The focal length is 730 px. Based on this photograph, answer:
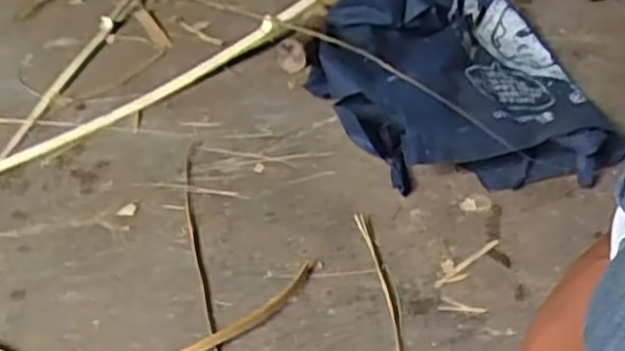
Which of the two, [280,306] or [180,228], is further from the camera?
[180,228]

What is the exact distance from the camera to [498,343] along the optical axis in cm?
67.1

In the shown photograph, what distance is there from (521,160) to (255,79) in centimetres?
40.2

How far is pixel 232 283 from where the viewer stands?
0.766m

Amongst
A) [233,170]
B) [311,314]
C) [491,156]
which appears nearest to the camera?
[311,314]

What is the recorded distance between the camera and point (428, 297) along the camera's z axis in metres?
0.722

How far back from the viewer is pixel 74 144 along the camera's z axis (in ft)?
3.107

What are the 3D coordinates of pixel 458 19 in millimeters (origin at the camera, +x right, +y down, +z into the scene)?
(210, -223, 1030)

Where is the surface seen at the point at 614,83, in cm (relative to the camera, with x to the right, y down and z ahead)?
(40.9, -12.6, 94.5)

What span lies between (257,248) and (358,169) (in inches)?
6.51

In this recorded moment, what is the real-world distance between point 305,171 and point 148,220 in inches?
7.43

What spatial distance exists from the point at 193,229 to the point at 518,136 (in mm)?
385

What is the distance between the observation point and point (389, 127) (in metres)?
0.867

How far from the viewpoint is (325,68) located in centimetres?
99.0

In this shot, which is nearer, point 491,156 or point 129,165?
point 491,156

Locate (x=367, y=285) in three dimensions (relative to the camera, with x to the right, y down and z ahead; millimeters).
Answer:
(57, 113, 744)

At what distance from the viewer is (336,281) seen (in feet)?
2.470

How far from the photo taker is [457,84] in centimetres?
90.7

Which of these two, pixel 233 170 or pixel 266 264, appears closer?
pixel 266 264

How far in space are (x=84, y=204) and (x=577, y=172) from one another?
1.886 ft

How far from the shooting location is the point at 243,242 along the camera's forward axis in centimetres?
81.1

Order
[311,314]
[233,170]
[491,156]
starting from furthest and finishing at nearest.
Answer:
[233,170]
[491,156]
[311,314]

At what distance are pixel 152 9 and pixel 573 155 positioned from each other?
0.694m
